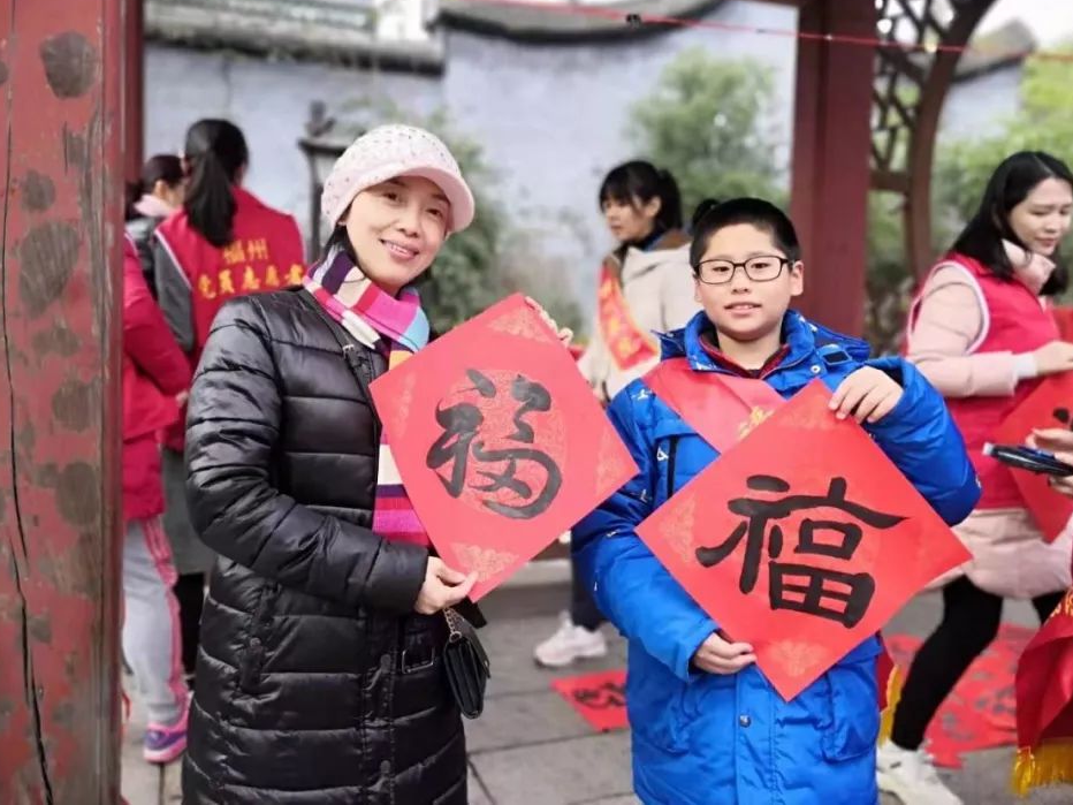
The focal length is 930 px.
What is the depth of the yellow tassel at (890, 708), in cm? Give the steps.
Edge pixels: (897, 665), (880, 743)
Actual size ≈ 23.2 cm
Size in the image = √((897 - 880)² + (743 - 665)²) = 80 px
Depth = focal length × actual size / size in the image = 930 × 23.2 / 80 = 269.7 cm
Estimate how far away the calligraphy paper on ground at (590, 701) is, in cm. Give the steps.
Edge pixels: (552, 687), (624, 687)
Actual size ≈ 27.0 cm
Size in the image = 624 - 552 = 72 px
Depth = focal length × actual size / size in the image = 930 × 27.0 / 72 = 348.8 cm
